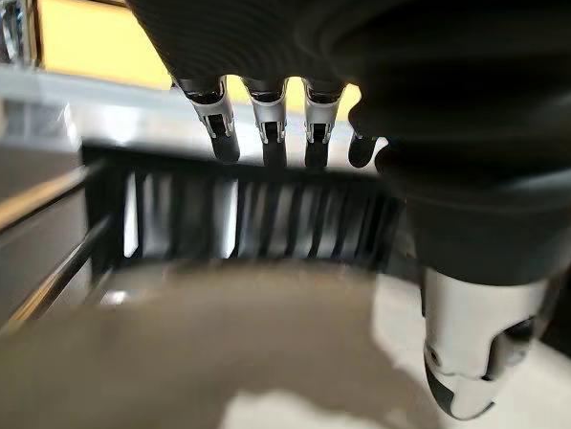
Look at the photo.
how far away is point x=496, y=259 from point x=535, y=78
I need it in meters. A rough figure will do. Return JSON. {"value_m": 0.03}
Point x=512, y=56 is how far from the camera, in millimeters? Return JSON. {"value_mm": 42}
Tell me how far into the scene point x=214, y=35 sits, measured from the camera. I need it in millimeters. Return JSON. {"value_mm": 67}
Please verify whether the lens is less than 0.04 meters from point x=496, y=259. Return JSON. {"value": false}
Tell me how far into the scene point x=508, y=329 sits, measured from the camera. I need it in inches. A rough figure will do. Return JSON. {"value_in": 3}
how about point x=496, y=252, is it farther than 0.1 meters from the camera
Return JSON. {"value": false}
